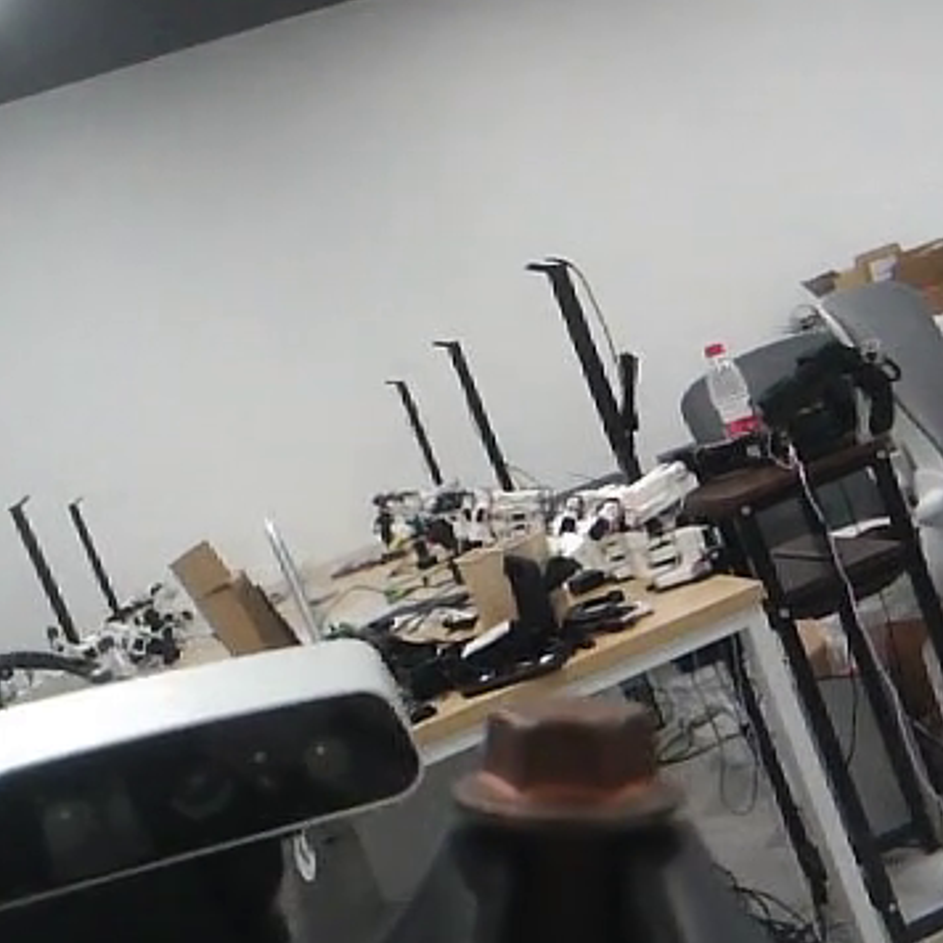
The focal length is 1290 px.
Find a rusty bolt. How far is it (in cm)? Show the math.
Position in the image: (565, 761)
Edge pixels: (484, 760), (659, 765)
Size in the image = sqrt((659 - 484)^2 + (765 - 760)^2) = 175 px
Actual size ≈ 1.5 cm
Depth = focal length * actual size / size in the image = 1290 * 1.5 / 175 = 11.1 cm
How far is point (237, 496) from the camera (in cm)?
448.3
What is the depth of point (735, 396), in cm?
227.0
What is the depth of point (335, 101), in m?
4.447
